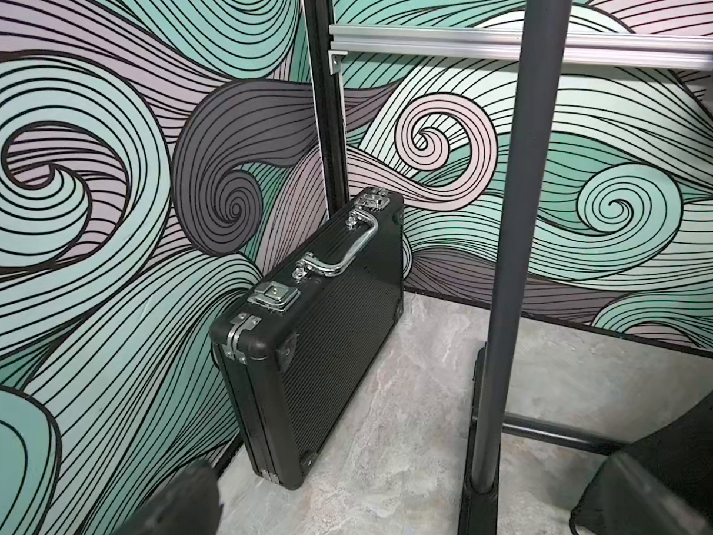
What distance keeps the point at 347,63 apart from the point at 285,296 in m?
0.381

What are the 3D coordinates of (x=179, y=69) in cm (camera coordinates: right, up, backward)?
(-16.2, 17.6, -38.9)

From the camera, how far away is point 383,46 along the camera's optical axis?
1.713 feet

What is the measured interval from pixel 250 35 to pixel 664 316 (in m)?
0.693

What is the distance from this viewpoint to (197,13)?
0.394 m

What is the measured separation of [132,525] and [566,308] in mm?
682

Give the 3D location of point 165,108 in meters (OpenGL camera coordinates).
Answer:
(-0.172, 0.138, -0.385)

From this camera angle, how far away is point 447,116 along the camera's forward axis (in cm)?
56.4

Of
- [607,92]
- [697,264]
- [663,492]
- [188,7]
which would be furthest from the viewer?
[697,264]

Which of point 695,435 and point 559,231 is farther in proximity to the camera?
point 559,231

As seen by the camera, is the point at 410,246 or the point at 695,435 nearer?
the point at 695,435

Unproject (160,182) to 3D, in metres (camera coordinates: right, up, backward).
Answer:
(-0.179, 0.076, -0.397)

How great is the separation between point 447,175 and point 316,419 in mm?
384

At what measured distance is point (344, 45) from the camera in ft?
1.797

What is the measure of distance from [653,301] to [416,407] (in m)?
0.404

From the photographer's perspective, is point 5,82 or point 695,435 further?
point 695,435

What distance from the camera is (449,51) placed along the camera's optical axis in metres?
0.490

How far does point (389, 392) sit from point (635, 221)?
0.420m

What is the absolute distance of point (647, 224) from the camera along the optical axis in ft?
1.695

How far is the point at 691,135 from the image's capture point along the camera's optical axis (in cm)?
44.1

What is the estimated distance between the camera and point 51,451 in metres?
0.362

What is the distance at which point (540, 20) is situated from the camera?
174mm

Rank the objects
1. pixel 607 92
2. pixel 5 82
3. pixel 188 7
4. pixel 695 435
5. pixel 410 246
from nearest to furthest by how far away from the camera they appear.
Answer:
pixel 5 82, pixel 695 435, pixel 188 7, pixel 607 92, pixel 410 246
